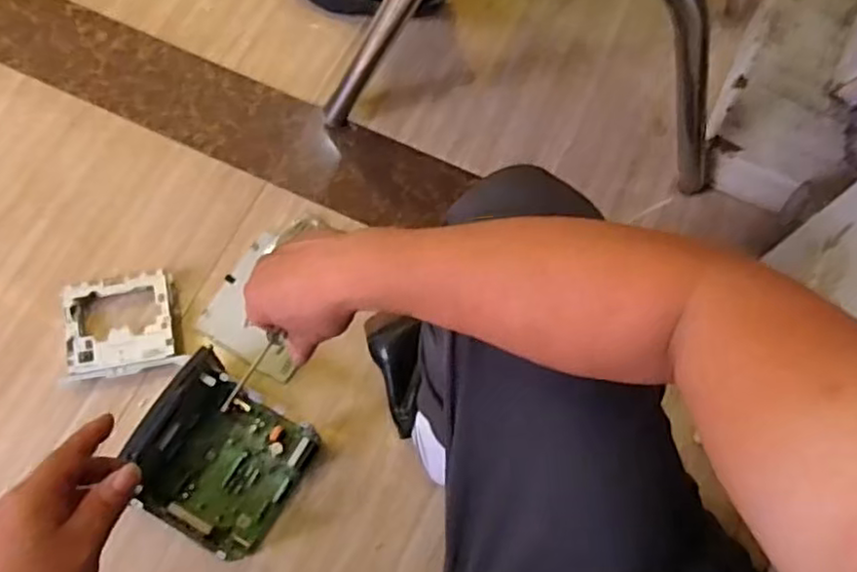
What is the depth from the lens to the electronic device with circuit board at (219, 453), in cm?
82.4
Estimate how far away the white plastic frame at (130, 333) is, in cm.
91.1
